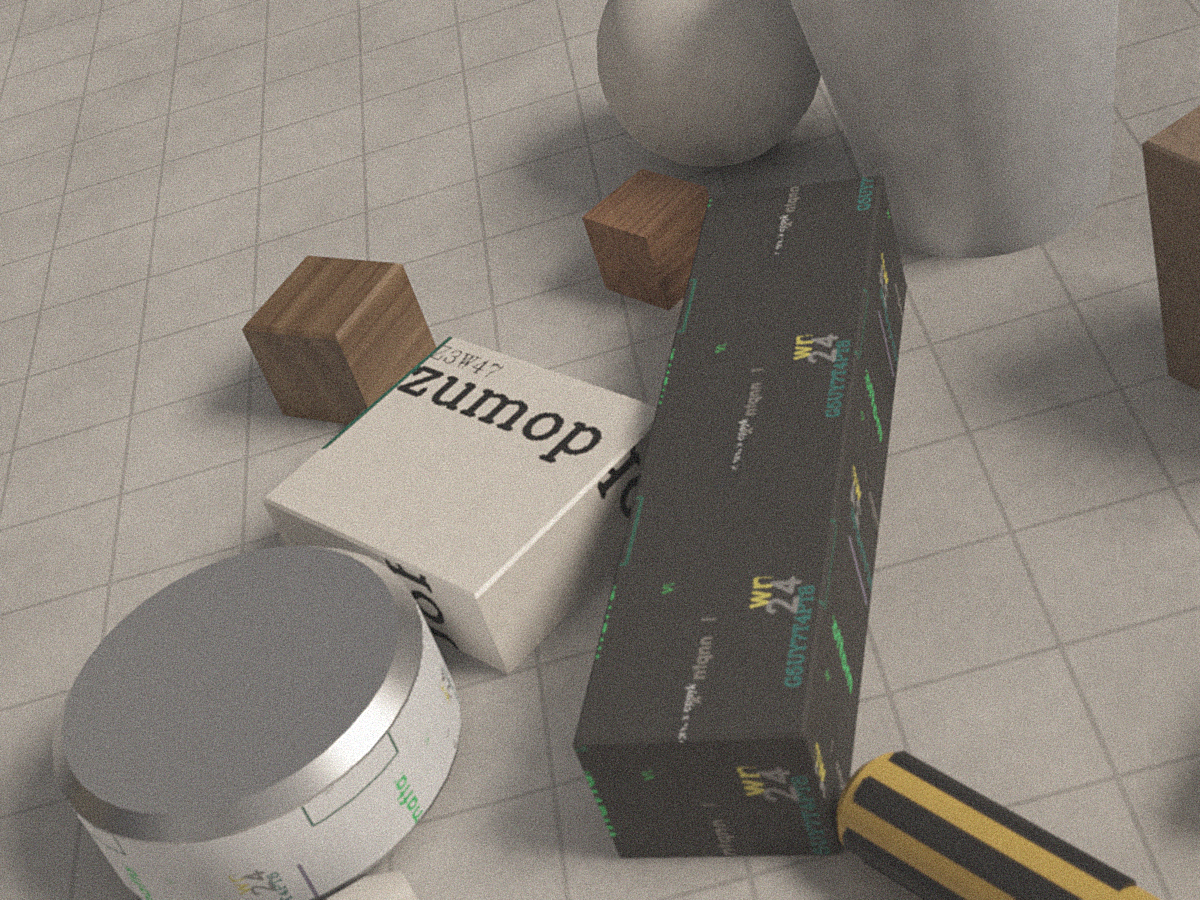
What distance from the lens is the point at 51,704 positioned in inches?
19.17

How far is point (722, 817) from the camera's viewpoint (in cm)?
38.5

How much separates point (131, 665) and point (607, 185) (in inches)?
9.26

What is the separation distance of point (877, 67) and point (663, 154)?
10.4 centimetres

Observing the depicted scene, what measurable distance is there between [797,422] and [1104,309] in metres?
0.106

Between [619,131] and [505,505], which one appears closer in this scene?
[505,505]

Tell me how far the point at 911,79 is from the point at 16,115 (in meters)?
0.410

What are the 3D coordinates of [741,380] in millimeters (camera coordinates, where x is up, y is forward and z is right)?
(16, 449, 32)

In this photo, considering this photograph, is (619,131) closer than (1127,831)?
No

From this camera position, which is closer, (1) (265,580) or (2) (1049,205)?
(1) (265,580)

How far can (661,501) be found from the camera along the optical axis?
0.425 metres

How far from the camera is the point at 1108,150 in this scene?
1.707ft

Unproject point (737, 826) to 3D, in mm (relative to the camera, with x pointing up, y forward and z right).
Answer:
(-74, 386, 27)

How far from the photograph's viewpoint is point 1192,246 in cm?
43.0

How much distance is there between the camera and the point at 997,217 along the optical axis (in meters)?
0.510

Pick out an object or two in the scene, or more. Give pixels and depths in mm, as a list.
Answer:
- can (260, 728): 408 mm

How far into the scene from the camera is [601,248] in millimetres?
546

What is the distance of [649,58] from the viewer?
550mm
